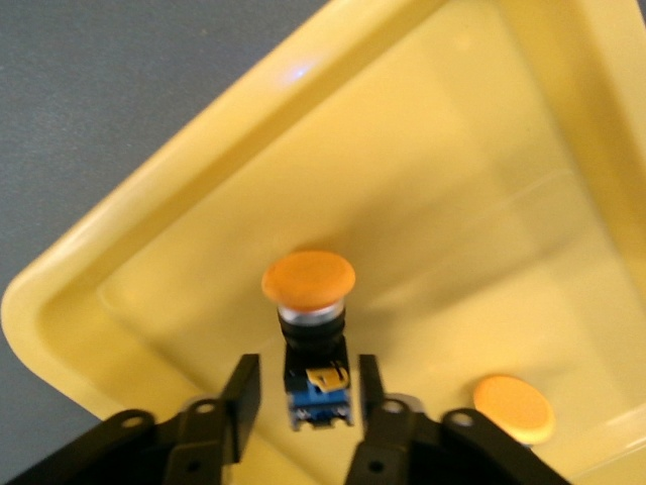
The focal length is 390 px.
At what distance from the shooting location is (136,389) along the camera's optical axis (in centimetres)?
18.8

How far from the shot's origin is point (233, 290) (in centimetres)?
18.9

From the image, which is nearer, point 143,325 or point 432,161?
point 432,161

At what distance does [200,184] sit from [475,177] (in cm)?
11.6

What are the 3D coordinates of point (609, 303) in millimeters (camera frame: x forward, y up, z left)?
(199, -31, -146)

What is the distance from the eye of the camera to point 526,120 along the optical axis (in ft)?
0.523

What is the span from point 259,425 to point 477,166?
0.604 feet

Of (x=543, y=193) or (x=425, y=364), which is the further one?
(x=425, y=364)

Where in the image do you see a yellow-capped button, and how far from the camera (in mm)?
(308,293), 151 mm

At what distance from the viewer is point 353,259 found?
0.184 metres

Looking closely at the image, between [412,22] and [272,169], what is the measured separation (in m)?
0.076

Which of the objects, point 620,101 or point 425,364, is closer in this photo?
point 620,101

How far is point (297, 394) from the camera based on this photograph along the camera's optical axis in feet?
0.520

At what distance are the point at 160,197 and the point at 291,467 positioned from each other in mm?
184

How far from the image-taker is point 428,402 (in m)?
0.224

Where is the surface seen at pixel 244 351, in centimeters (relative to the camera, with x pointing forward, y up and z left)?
(20.5, -5.6, 4.2)

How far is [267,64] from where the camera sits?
0.130m

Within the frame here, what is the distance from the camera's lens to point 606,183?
16.9 centimetres
